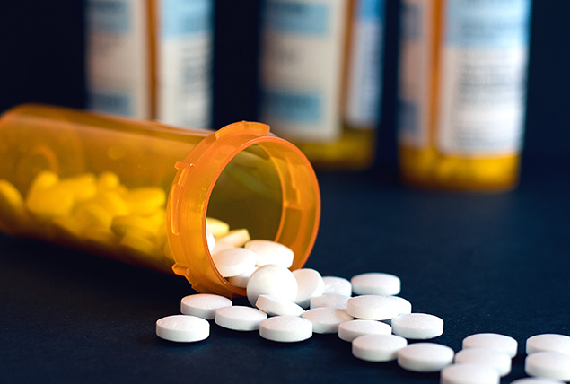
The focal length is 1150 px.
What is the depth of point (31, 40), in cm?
34.9
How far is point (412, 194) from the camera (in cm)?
32.5
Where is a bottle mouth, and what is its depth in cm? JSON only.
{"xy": [241, 199], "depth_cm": 25.5}
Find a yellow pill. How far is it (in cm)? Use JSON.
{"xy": [145, 200], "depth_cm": 23.3}
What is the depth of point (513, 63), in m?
0.311
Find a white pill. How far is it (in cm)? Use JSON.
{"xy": [486, 359], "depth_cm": 20.1}
